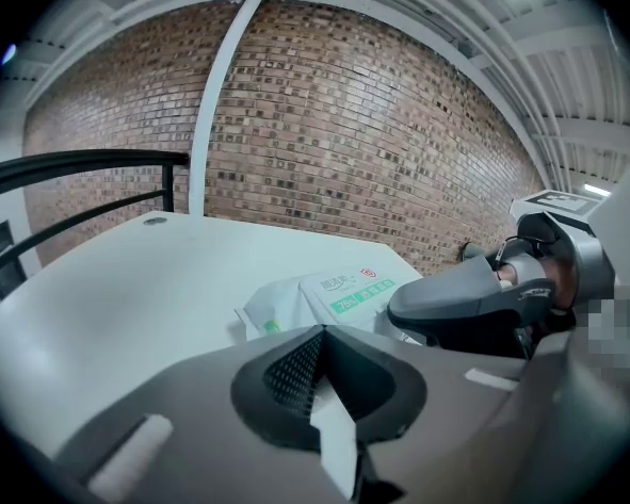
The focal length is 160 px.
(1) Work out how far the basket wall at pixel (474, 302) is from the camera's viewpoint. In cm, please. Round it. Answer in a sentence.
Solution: I'd need a view that shows the basket wall, and this one doesn't.
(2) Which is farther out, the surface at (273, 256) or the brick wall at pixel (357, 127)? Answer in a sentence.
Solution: When the surface at (273, 256) and the brick wall at pixel (357, 127) are compared by camera distance, the farther is the brick wall at pixel (357, 127).
